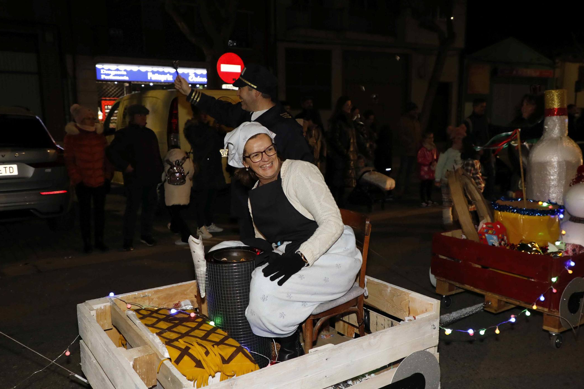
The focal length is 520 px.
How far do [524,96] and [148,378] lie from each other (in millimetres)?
5388

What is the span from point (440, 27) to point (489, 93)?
5.88 meters

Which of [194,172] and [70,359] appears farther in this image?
[194,172]

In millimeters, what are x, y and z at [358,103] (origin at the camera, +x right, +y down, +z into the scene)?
(3340, -4542, 26093)

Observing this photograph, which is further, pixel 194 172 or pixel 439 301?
pixel 194 172

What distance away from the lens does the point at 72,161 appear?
6710 mm

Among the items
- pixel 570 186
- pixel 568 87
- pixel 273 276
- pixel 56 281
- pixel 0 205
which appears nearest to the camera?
pixel 273 276

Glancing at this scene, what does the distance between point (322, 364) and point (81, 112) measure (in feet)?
17.9

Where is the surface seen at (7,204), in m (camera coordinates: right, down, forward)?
(-3.86, 0.14, 7.03)

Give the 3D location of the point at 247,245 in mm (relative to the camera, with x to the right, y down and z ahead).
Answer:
(-294, 340, 3384)

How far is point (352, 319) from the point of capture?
3.86 meters

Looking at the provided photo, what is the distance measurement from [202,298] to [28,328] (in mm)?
2000

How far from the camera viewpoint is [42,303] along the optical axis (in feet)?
16.8

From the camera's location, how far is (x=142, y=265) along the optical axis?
6.46 metres

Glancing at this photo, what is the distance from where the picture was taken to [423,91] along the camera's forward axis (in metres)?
28.0

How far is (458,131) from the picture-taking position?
29.8 ft

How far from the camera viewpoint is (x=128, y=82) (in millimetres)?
20440

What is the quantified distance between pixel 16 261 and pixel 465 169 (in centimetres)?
605

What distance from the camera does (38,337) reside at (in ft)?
14.2

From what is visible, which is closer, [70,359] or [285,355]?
[285,355]

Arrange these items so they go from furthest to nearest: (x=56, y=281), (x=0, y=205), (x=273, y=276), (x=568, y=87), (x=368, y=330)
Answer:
(x=568, y=87), (x=0, y=205), (x=56, y=281), (x=368, y=330), (x=273, y=276)

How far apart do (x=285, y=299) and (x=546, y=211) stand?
2.64 m

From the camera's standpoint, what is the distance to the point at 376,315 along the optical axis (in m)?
3.62
